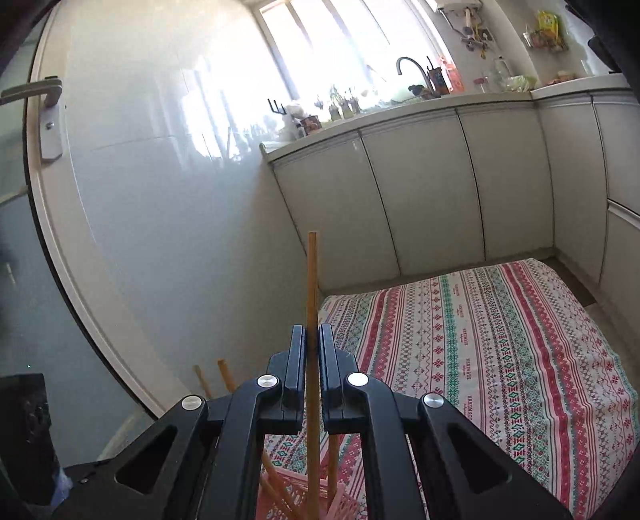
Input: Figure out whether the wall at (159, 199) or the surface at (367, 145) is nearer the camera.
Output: wall at (159, 199)
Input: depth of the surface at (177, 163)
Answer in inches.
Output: 21.5
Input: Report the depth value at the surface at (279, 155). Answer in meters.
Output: 0.946
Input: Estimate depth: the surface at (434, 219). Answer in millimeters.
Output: 889
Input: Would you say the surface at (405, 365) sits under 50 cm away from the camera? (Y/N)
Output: Y
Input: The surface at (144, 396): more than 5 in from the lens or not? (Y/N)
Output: Y
